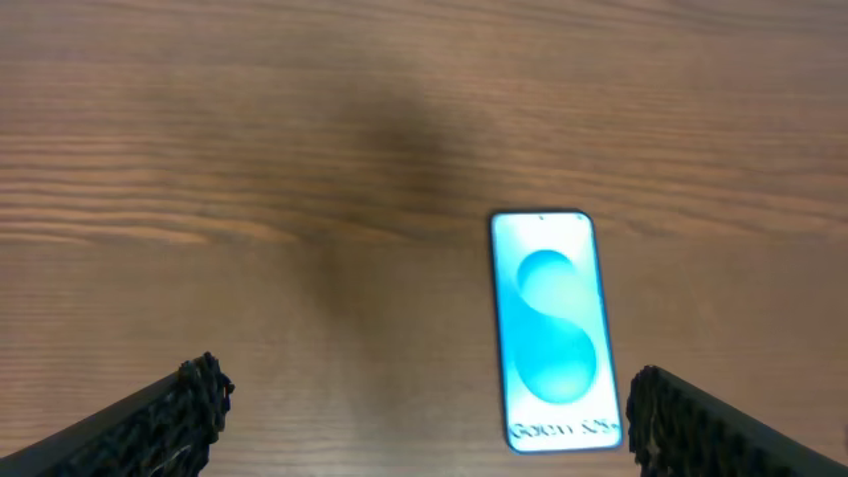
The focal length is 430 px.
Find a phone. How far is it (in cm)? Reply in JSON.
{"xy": [558, 370], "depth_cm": 27.7}
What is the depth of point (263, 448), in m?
0.257
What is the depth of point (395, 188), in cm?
31.3
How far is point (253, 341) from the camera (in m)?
0.274
